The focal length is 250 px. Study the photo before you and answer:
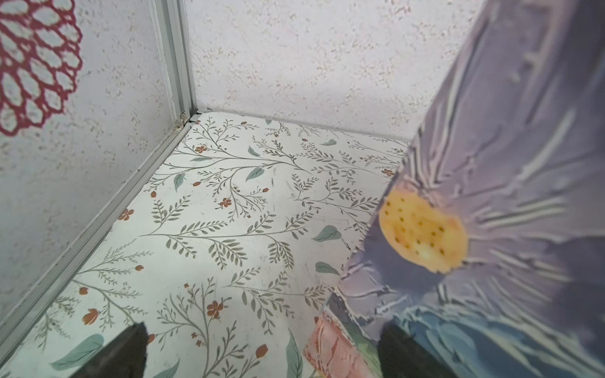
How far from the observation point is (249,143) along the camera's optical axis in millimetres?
354

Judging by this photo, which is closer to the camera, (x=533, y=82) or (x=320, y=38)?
(x=533, y=82)

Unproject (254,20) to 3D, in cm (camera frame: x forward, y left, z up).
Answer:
(36.9, 7.4, 23.4)

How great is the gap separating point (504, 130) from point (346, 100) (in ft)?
1.26

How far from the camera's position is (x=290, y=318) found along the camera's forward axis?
19.3 cm

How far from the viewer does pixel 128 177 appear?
0.33 m

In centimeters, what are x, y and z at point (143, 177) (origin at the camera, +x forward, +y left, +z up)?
(29.7, 20.8, 1.4)

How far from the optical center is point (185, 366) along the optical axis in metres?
0.16

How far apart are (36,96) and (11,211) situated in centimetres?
10.2

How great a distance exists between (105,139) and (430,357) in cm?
36.4

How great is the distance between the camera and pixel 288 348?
0.18m

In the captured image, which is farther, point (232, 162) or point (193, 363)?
point (232, 162)

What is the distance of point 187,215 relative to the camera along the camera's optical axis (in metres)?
0.25

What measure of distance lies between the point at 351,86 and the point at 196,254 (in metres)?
0.34

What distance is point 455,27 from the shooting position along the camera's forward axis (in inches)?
14.20

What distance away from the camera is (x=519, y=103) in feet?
0.20

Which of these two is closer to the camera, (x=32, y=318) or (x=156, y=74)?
(x=32, y=318)

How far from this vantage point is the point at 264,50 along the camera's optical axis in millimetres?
392

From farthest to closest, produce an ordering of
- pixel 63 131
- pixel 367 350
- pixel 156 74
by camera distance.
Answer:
pixel 156 74 > pixel 63 131 > pixel 367 350

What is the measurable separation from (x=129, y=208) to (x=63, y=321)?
4.35 inches

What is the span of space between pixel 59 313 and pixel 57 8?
0.26m

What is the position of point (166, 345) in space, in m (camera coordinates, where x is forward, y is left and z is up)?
(0.163, 0.099, -0.107)

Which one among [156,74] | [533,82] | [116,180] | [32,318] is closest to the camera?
[533,82]
